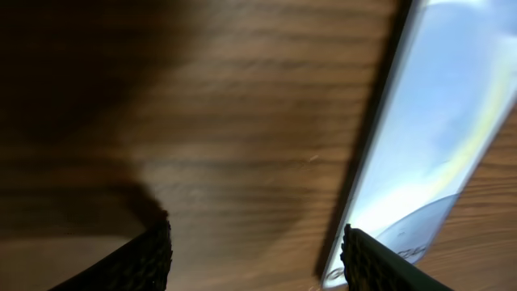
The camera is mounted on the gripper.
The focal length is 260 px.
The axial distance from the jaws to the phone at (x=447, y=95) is 3 cm.
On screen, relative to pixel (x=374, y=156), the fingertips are lower.
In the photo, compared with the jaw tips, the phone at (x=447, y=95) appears higher.
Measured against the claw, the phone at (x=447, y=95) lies right.
